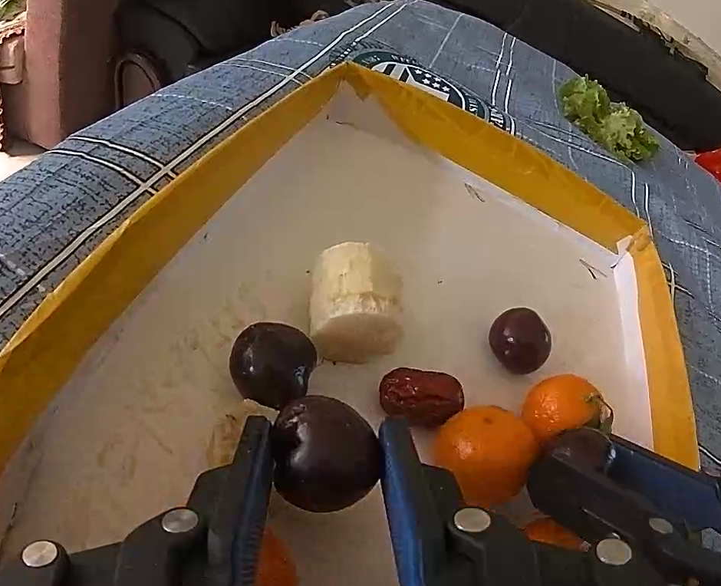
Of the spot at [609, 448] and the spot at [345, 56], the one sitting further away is the spot at [345, 56].
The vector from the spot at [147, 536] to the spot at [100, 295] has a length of 82 mm.
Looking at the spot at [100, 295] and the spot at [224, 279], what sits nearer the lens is the spot at [100, 295].
